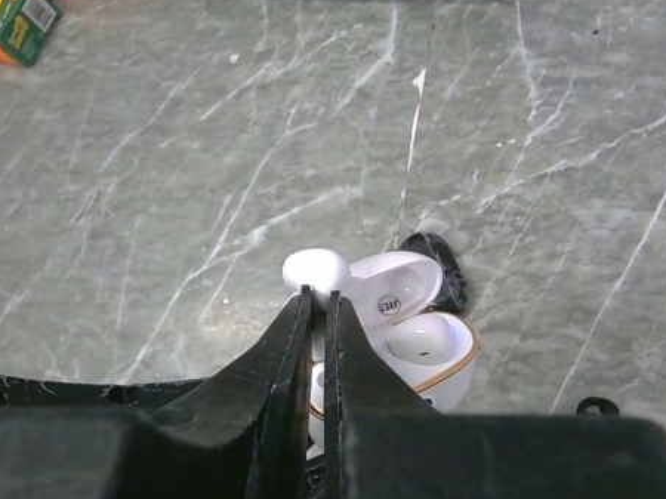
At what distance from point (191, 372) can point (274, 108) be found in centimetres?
23.5

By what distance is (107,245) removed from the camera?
504mm

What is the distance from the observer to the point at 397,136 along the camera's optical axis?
480 millimetres

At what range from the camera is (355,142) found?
0.49 meters

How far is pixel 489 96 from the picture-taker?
1.559 feet

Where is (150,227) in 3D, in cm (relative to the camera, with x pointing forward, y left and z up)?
(50.1, 15.7, 1.9)

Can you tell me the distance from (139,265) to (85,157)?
13.1cm

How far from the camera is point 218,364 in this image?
0.45m

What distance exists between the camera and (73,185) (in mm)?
533

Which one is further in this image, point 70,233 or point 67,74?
point 67,74

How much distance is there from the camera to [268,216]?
48.0cm

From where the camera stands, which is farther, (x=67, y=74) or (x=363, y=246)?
(x=67, y=74)

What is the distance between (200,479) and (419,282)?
0.448ft

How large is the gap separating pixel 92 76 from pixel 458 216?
38.6 centimetres

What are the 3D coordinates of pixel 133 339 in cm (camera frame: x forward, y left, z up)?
(46.8, 15.9, -7.2)

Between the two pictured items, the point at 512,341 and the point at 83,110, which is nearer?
the point at 512,341

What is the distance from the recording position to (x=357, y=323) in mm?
125

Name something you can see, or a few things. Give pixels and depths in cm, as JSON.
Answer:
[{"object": "table", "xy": [597, 110], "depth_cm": 45.2}]
